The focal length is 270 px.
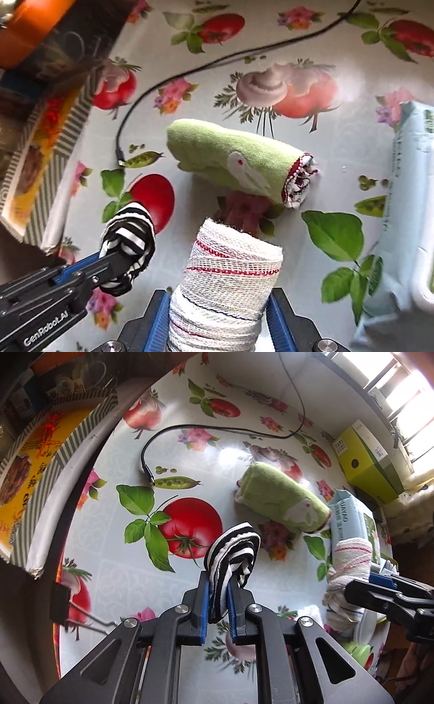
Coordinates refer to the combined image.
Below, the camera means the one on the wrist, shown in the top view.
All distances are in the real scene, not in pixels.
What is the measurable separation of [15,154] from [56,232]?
28.2cm

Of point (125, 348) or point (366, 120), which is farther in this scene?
point (366, 120)

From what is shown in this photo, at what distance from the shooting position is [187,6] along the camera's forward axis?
34.9cm

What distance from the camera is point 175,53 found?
0.334 meters

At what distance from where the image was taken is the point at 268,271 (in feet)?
0.321

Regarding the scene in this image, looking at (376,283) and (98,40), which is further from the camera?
(98,40)

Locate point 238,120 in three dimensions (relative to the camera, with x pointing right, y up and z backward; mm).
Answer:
(20, 54, -250)

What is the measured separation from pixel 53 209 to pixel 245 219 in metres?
0.319

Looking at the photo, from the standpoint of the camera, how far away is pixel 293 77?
243mm

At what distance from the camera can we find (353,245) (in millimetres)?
166

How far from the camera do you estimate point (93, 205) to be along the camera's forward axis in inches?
11.91

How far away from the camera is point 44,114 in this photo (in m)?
0.493

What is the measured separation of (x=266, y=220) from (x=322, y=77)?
148mm

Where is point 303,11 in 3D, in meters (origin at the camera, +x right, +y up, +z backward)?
(0.105, 0.214, -0.276)

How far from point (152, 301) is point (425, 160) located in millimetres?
156

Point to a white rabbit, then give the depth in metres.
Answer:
[238,159], 0.173 metres

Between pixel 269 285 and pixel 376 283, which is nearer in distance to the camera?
pixel 269 285

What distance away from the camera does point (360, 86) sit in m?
0.209
